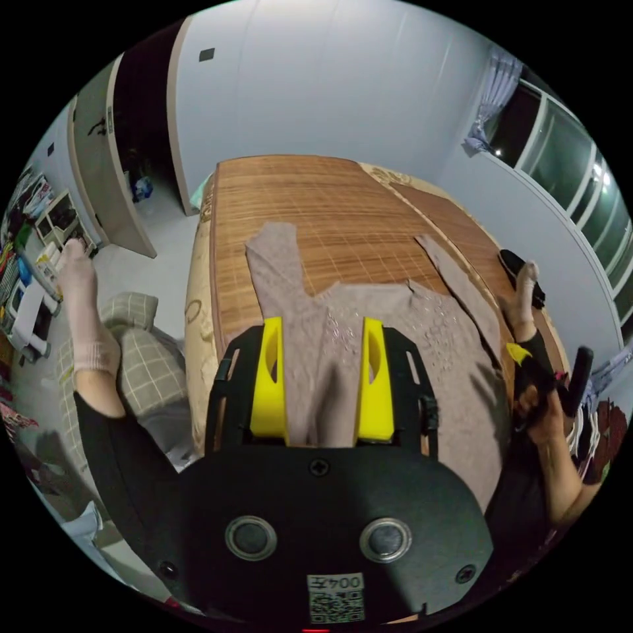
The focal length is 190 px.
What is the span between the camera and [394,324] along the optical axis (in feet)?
1.312

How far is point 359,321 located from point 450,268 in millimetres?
483

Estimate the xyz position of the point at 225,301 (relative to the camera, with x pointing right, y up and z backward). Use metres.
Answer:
(-0.191, 0.042, -0.354)

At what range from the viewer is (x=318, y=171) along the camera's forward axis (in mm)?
820

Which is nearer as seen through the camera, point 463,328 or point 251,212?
point 463,328

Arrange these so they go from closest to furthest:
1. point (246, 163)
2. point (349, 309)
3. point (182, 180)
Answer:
point (349, 309)
point (246, 163)
point (182, 180)

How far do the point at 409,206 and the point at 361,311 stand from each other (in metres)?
0.803

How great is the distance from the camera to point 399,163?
1614mm

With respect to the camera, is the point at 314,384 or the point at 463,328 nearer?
the point at 314,384

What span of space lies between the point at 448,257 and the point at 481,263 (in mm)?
302

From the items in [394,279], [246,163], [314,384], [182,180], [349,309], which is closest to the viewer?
[314,384]

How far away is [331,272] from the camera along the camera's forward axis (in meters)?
0.446

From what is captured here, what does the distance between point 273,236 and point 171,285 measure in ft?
3.850

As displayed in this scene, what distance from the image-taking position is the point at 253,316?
1.146 ft

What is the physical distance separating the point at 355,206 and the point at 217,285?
613 mm

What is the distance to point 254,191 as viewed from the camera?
1.995 ft

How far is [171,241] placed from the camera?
131.6 centimetres

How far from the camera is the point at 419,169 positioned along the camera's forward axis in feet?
5.575

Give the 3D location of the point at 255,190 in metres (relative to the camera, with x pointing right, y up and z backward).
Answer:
(-0.253, 0.530, -0.615)

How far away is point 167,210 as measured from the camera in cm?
153.7

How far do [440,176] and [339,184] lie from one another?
2381 mm

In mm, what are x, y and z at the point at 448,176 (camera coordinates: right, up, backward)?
(1819, 2026, -1716)

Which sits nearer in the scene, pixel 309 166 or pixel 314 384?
pixel 314 384
